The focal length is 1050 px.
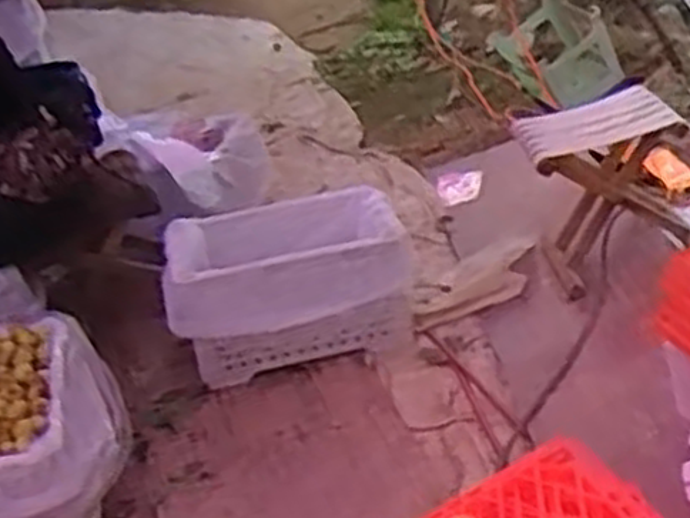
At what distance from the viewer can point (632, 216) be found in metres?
2.067

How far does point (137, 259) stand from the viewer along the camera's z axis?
2.345 meters

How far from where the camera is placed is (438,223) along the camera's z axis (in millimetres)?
2645

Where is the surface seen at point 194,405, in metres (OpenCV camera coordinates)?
(-0.282, 0.280, 2.043)

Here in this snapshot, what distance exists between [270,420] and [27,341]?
43.0 cm

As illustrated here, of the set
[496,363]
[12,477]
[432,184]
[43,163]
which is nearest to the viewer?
[12,477]

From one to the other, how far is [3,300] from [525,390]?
3.506 ft

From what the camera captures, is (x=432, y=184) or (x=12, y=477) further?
(x=432, y=184)

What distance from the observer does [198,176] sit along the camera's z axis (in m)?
2.713

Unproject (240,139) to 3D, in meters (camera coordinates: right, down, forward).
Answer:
(-0.263, -0.306, 2.780)

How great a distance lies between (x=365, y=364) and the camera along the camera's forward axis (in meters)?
2.080

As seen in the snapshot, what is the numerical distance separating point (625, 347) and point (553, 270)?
33.3cm

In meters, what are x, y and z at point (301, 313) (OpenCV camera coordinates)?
(-0.082, 0.106, 2.072)

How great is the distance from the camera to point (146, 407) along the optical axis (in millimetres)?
2158

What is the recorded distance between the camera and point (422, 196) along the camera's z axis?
2786 millimetres

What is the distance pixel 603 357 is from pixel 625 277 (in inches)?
12.39

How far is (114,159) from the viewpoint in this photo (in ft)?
8.233

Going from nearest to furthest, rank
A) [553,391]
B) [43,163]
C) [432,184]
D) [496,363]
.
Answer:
[553,391], [496,363], [43,163], [432,184]

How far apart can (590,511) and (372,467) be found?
84.9 cm

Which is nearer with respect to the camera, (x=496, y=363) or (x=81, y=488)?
(x=81, y=488)

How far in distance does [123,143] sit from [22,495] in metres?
1.319

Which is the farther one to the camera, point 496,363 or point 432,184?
point 432,184

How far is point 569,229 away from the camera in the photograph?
2.036 metres
